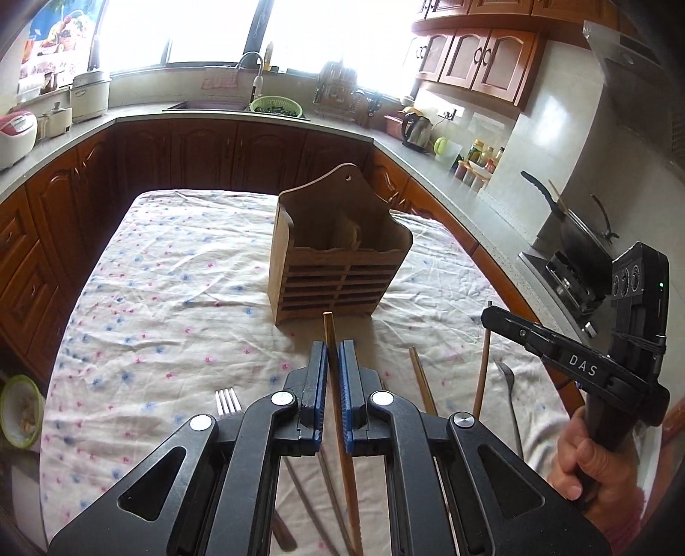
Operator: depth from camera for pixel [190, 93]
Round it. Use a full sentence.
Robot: Seen from the camera, pixel [190, 93] lies at a depth of 126 centimeters.
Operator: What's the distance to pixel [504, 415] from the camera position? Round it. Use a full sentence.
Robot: In camera coordinates, pixel [504, 415] has a depth of 29 centimeters.
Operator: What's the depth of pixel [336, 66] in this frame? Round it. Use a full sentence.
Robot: The range from the camera to pixel [336, 66] is 126 centimeters.
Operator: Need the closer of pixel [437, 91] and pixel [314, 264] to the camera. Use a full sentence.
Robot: Out of pixel [437, 91] and pixel [314, 264], closest to the camera is pixel [314, 264].
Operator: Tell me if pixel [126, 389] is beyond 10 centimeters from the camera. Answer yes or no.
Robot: Yes.
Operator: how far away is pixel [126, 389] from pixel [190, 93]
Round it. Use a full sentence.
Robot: The vector from pixel [190, 93] to pixel [126, 389] has a length of 187 centimeters.
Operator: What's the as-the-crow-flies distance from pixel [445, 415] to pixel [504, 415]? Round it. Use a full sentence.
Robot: The segment joining pixel [445, 415] and pixel [504, 415] has a length of 12 centimeters.
